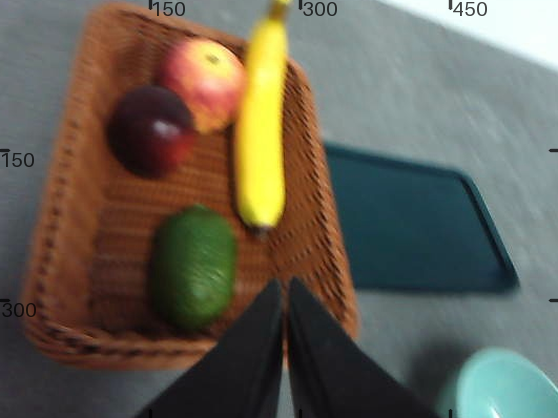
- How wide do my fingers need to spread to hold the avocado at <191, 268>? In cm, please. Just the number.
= 5.4
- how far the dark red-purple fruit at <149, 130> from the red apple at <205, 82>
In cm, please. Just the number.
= 6.4
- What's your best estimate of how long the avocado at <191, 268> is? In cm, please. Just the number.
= 8.1
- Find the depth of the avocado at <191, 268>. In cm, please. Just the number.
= 28.6
